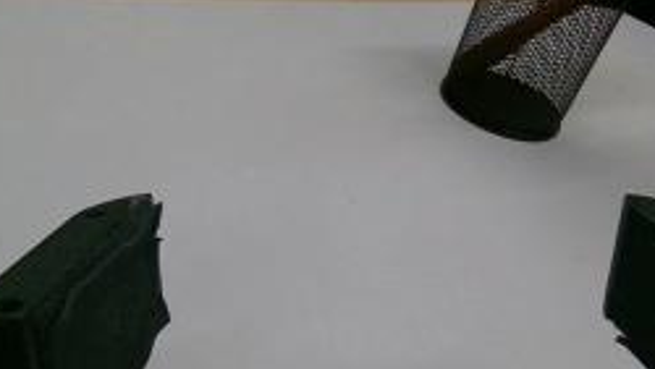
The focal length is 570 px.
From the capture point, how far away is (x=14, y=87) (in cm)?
27.6

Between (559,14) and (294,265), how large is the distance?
0.663 feet

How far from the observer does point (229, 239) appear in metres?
0.226

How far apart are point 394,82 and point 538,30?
0.098m

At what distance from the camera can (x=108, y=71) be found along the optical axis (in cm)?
30.8

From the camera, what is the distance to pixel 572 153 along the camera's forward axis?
357 mm

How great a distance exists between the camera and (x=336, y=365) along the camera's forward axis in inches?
7.43

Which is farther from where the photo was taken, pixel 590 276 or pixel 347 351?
pixel 590 276

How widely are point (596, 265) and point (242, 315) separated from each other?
174 millimetres

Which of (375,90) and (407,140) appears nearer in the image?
(407,140)

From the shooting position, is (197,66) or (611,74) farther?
(611,74)

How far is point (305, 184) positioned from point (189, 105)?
0.262 feet

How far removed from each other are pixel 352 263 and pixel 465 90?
0.170 metres

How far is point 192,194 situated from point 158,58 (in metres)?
0.122

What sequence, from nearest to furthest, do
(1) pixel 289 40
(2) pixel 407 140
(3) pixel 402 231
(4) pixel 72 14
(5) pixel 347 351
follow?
(5) pixel 347 351 < (3) pixel 402 231 < (2) pixel 407 140 < (4) pixel 72 14 < (1) pixel 289 40

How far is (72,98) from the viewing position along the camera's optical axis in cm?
28.1

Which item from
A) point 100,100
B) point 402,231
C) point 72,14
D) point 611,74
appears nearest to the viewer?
point 402,231

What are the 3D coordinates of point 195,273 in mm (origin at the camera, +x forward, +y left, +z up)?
(208, 48, -33)

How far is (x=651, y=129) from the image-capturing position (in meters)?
0.419

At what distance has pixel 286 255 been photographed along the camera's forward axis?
0.227 meters

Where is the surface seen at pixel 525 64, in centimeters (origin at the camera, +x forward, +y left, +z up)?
(32.6, -11.3, 6.8)

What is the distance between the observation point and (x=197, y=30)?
14.77 inches

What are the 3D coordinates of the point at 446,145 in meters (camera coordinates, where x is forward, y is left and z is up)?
(0.329, -0.069, 0.022)
